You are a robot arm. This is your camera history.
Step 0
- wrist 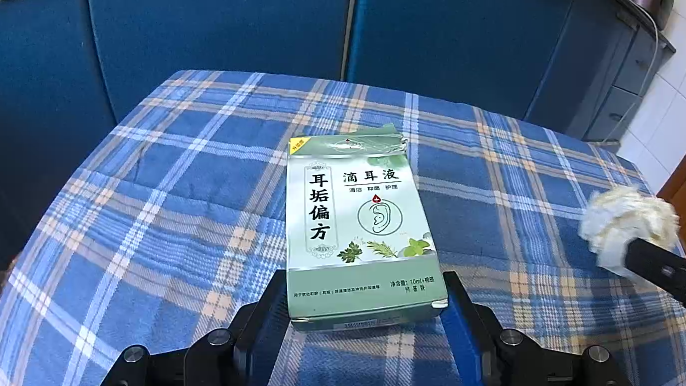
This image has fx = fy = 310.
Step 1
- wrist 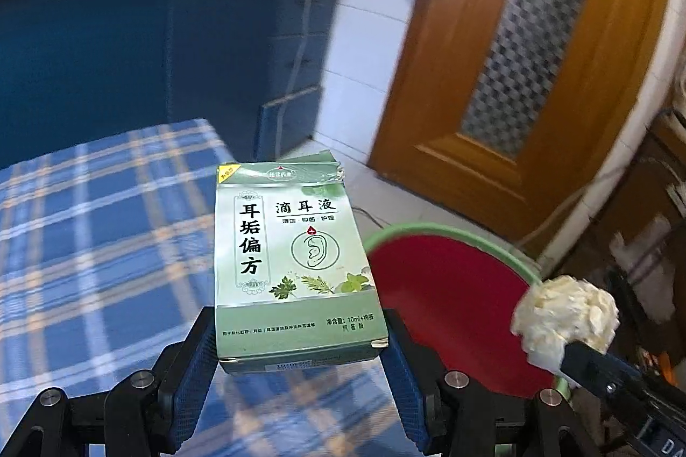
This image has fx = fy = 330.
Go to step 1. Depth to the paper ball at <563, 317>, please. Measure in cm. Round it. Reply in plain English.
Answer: It's about 13 cm away.
